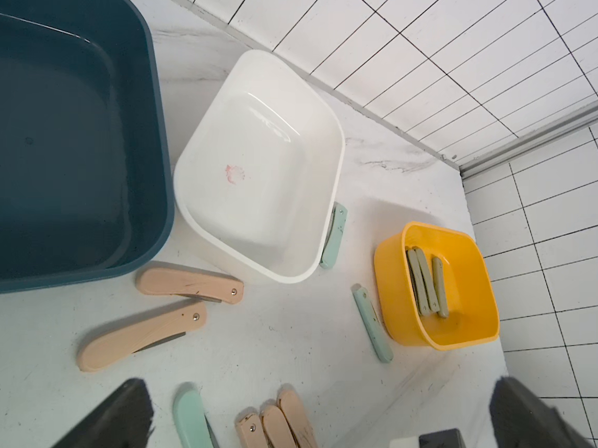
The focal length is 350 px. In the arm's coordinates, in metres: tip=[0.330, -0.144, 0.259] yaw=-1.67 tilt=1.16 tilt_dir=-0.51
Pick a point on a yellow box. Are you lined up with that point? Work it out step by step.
Yellow box: at (383, 280)
Where the gripper would land if lowered vertically: (82, 408)
Offset right in the image ≈ 0.321 m
Offset up in the image ≈ 0.146 m
Image right, in the arm's axes = (cos(yaw), sin(yaw)) = (cos(-1.67), sin(-1.67)) = (-0.099, -0.995)
Image up, in the arm's axes = (-sin(yaw), cos(yaw)) = (0.995, -0.099)
Move = offset right * image right + offset up * image up = 0.321 * (-0.099, -0.995) + 0.146 * (0.995, -0.099) = (0.113, -0.334) m
Goal = tip + move = (0.330, -0.144) + (0.113, -0.334) = (0.443, -0.478) m
Length of the move = sqrt(0.113^2 + (-0.334)^2) = 0.353 m
Lined up (within 0.02 m)? 0.353 >= 0.02, so no
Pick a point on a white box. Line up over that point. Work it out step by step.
White box: at (330, 140)
Where the gripper would land if lowered vertically: (82, 408)
Offset right in the image ≈ 0.194 m
Offset up in the image ≈ 0.290 m
Image right, in the arm's axes = (cos(yaw), sin(yaw)) = (cos(-1.67), sin(-1.67)) = (-0.099, -0.995)
Image up, in the arm's axes = (-sin(yaw), cos(yaw)) = (0.995, -0.099)
Move = offset right * image right + offset up * image up = 0.194 * (-0.099, -0.995) + 0.290 * (0.995, -0.099) = (0.269, -0.222) m
Goal = tip + move = (0.330, -0.144) + (0.269, -0.222) = (0.599, -0.366) m
Length of the move = sqrt(0.269^2 + (-0.222)^2) = 0.349 m
Already lined up (within 0.02 m)? 0.349 >= 0.02, so no
